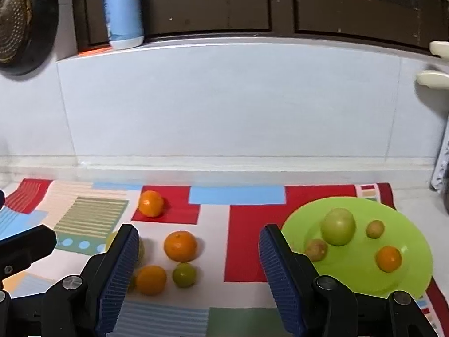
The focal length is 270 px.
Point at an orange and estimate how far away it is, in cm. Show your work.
Location: (181, 243)
Edges: (163, 246), (196, 246)
Apparent size = 196 - 163 = 33 px
True size: about 4.1 cm
Depth = focal length * true size / apparent size = 270 * 4.1 / 33 = 33.5 cm
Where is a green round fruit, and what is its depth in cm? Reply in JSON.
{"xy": [339, 226], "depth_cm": 30.9}
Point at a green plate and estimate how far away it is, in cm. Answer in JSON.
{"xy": [351, 264], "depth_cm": 28.8}
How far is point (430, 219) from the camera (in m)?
0.334
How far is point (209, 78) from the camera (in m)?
0.405
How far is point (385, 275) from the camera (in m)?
0.256
